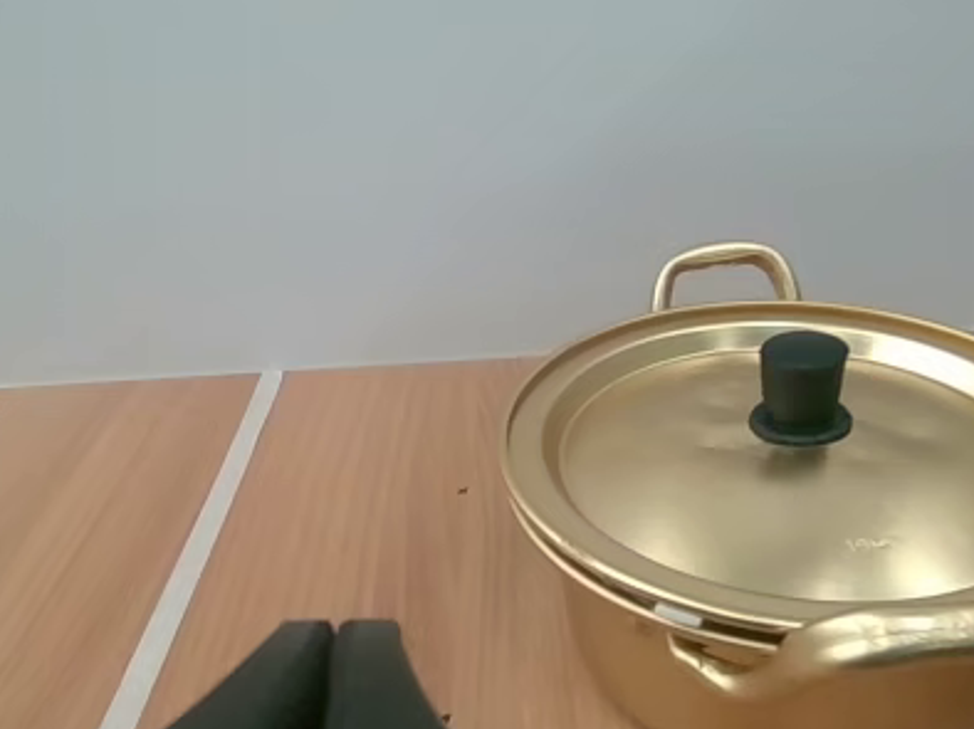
If you ran np.fliplr on the photo, which side would the pot at (784, 695) appear on, right or left? Return JSON. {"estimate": "left"}
Suppose a fan blew on the black knob from the side that faces the centre of the picture. Which way would it get pushed, right or left? Return JSON. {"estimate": "right"}
